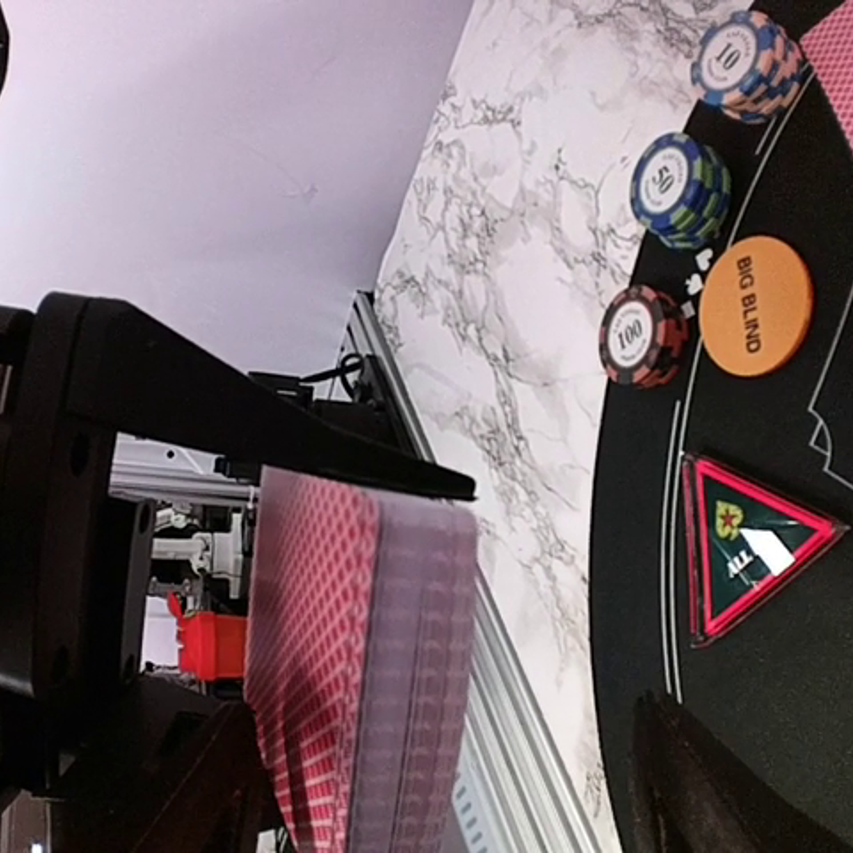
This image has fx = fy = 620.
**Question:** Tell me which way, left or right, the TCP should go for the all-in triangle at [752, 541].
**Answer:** right

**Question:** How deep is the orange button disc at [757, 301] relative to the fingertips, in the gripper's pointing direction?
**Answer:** 12.3 centimetres

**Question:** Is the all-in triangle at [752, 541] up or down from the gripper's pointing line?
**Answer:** down

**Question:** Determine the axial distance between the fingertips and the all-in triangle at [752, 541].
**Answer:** 8.1 centimetres

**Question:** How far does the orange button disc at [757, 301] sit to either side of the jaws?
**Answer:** right: 10.7 centimetres

